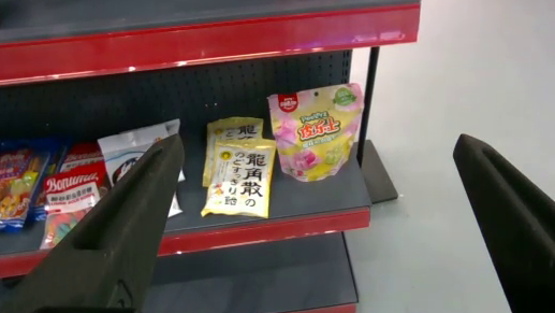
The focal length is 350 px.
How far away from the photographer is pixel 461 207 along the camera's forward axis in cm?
125.7

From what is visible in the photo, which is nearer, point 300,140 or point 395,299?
point 300,140

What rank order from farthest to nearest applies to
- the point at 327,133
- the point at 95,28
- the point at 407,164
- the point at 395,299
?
the point at 407,164, the point at 395,299, the point at 327,133, the point at 95,28

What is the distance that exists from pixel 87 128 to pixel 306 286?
2.346 feet

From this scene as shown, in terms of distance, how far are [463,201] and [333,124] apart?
0.87 m

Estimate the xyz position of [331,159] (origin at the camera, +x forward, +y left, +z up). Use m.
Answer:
(0.719, -0.113, -0.008)

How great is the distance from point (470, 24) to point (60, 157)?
6.795 feet

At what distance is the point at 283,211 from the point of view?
70.0cm

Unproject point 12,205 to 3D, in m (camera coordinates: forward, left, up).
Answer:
(0.723, 0.530, -0.099)

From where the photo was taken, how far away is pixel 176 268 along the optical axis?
3.491ft

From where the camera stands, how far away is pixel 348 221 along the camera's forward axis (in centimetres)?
70.0

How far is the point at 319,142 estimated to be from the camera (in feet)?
2.22

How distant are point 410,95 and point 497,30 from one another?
776 mm

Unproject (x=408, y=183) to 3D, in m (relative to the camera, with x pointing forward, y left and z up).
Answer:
(1.330, -0.507, -0.105)

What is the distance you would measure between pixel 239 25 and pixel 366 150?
3.659 feet

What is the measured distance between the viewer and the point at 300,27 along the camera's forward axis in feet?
1.23

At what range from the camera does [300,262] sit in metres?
1.05

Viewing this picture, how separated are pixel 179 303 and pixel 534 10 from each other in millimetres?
2403

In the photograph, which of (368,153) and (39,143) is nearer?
(39,143)

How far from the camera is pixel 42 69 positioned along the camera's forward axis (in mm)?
378

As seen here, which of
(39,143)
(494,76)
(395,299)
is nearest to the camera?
(39,143)

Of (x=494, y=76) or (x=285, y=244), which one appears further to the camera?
(x=494, y=76)

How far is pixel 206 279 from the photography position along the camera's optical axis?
1.04m
